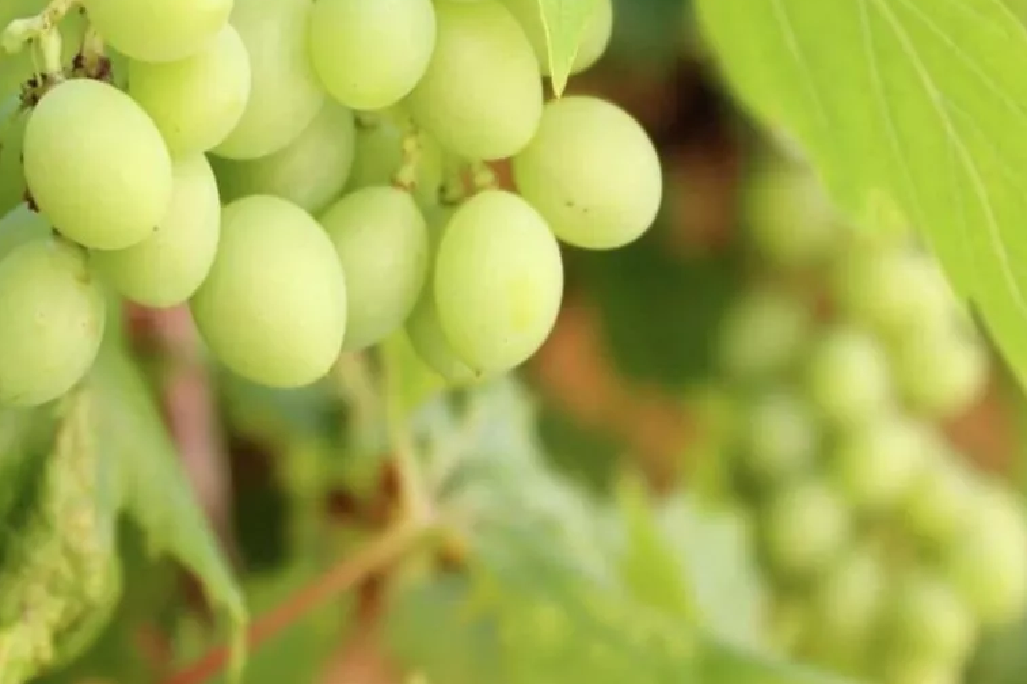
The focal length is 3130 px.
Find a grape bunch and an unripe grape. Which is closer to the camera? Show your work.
Grape bunch: at (867, 456), depth ≈ 56.5 cm
Unripe grape: at (273, 295), depth ≈ 29.4 cm
Compare the depths: 29.4 < 56.5
Closer to the camera: unripe grape
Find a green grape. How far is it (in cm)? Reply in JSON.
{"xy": [497, 281], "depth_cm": 30.5}
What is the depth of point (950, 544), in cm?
55.8
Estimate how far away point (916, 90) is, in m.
0.33
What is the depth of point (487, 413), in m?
0.49
